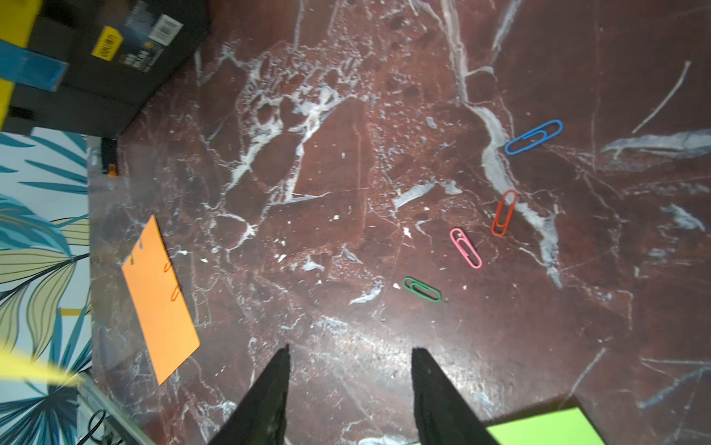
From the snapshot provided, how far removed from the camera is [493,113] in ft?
0.527

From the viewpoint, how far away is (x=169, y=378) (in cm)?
38.7

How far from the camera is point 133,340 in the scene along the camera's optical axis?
1.481 feet

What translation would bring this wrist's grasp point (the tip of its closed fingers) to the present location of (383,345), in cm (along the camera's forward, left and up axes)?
(10.7, -2.8, -4.4)

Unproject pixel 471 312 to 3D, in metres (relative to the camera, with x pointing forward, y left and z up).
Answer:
(0.169, -0.083, -0.059)

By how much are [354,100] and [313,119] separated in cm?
4.4

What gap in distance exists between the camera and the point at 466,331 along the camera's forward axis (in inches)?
6.73

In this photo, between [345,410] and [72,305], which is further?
[72,305]

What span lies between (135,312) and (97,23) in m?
0.409

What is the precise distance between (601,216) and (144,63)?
49.2 cm

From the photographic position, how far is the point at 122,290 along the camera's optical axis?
1.557 ft

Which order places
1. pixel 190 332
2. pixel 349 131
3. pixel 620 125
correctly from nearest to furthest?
pixel 620 125 → pixel 349 131 → pixel 190 332

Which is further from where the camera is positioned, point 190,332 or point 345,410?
point 190,332

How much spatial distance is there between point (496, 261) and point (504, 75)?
110 mm

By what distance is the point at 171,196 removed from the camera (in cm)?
37.4

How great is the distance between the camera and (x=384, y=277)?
20.1 cm

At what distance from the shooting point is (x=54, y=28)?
253 millimetres

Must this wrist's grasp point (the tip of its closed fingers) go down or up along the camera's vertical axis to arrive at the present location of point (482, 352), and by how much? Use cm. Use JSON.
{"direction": "down", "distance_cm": 3.2}

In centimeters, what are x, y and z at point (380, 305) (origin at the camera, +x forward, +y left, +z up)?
(20.3, -2.5, -6.5)

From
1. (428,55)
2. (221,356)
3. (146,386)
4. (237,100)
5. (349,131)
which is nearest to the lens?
(428,55)

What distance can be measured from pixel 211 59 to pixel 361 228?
28.8 centimetres

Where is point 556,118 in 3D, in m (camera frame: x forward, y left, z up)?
(0.145, -0.120, 0.054)

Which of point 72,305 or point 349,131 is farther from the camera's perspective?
point 72,305

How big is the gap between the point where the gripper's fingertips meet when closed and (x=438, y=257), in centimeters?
10.9

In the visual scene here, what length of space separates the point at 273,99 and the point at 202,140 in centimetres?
13.6

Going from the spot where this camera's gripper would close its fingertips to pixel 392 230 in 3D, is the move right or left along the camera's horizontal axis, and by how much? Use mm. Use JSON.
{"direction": "right", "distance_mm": 34}

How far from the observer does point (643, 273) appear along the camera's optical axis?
0.128 metres
